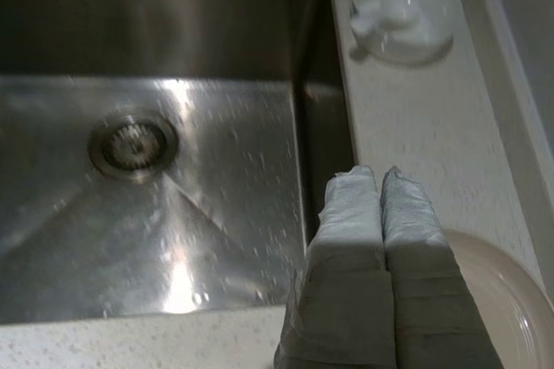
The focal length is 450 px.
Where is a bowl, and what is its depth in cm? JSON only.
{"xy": [420, 39], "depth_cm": 48.5}
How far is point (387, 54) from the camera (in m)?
0.48
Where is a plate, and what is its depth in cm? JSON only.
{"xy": [517, 322], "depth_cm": 38.0}
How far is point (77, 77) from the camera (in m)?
0.65
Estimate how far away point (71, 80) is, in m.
0.65
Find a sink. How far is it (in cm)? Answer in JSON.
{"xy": [27, 238], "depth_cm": 56.1}
